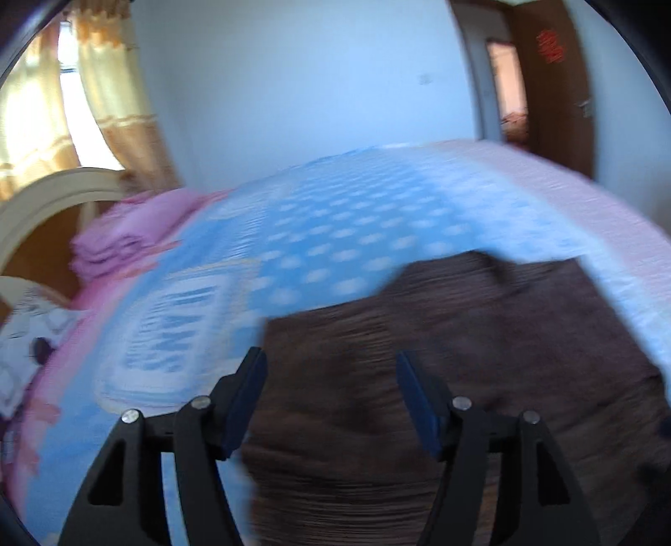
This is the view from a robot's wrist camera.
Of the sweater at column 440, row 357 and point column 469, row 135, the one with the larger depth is point column 469, row 135.
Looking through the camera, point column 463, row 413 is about 7.3cm away.
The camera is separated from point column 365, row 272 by 33.0cm.
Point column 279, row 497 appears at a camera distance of 13.2cm.
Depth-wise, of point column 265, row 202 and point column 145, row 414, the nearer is point column 145, row 414.
